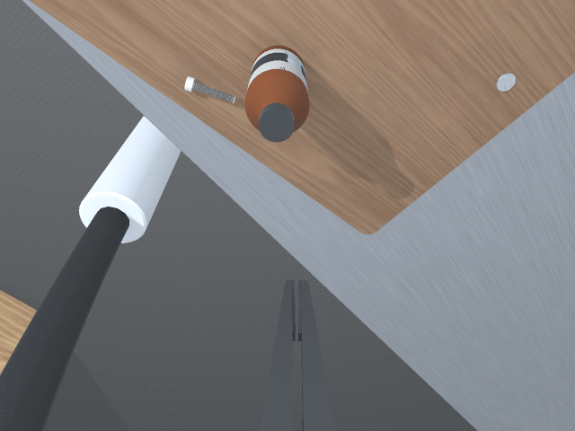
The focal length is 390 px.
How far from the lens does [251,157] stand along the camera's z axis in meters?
0.503

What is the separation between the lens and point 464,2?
39.7 centimetres

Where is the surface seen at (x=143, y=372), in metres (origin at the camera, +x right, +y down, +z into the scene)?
(-0.833, 0.906, 2.255)

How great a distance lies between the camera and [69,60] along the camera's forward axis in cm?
121.0

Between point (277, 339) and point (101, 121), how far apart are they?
141.8 cm

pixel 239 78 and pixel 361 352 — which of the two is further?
pixel 361 352

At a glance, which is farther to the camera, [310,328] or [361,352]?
[361,352]

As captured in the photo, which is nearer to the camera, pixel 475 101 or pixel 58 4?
pixel 58 4

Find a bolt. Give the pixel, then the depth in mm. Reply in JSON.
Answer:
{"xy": [207, 90], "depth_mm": 438}

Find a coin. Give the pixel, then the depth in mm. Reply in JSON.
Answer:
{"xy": [506, 82], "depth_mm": 444}

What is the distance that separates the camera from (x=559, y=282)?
25.50 inches

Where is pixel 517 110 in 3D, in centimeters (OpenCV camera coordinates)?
(27.6, -12.5, 46.7)

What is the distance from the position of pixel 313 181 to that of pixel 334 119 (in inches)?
3.58

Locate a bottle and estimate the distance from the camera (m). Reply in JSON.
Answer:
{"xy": [278, 93], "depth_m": 0.334}

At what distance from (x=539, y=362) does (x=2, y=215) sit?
1.852 metres

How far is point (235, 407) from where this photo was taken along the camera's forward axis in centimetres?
250.5

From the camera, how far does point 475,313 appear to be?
0.695m

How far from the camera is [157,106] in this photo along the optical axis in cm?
46.1

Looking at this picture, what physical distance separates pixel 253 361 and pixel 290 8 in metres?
2.083

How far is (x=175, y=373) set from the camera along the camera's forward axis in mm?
2268
